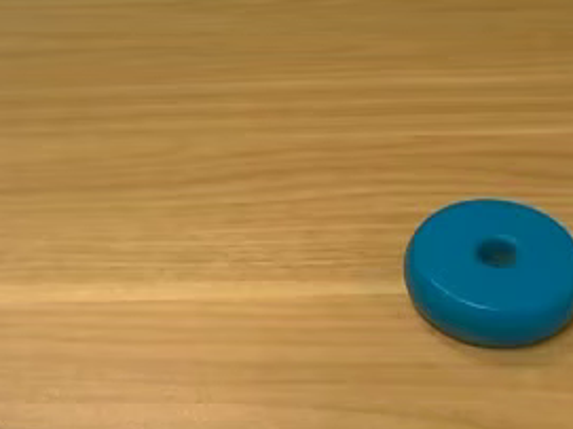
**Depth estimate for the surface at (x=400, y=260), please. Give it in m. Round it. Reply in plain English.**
The estimated depth of the surface at (x=400, y=260) from the camera is 0.33 m.

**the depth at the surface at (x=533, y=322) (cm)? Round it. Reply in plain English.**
From the lens, the surface at (x=533, y=322) is about 28 cm away.

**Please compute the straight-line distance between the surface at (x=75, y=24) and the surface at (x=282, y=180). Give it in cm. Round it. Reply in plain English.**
distance from the surface at (x=75, y=24) to the surface at (x=282, y=180) is roughly 20 cm

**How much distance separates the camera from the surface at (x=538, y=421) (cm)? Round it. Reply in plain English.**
The range from the camera to the surface at (x=538, y=421) is 26 cm.

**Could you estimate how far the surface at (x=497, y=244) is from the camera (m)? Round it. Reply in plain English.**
From the viewpoint of this photo, the surface at (x=497, y=244) is 0.31 m away.

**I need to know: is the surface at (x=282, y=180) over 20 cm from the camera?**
Yes

